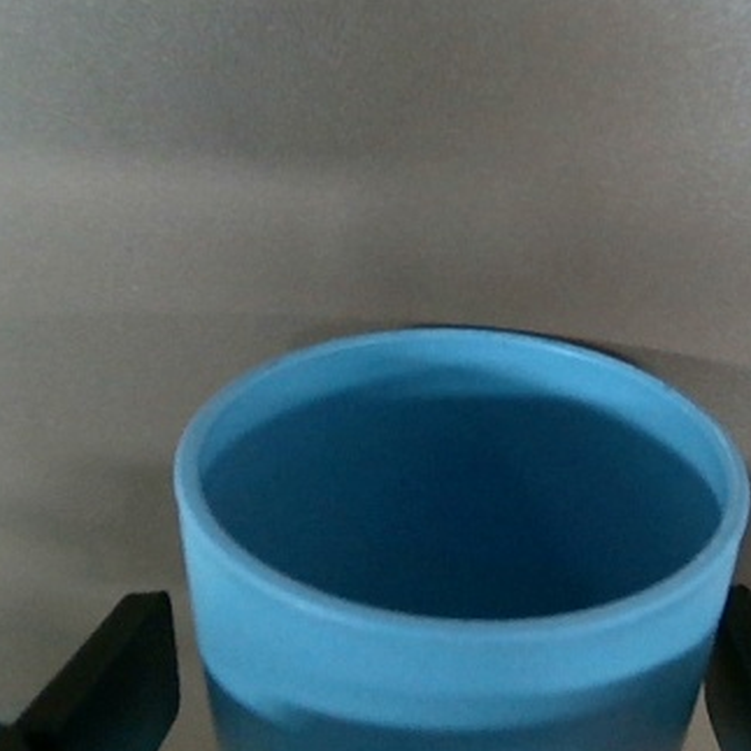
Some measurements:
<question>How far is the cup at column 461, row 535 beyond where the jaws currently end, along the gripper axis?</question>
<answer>1.0 centimeters</answer>
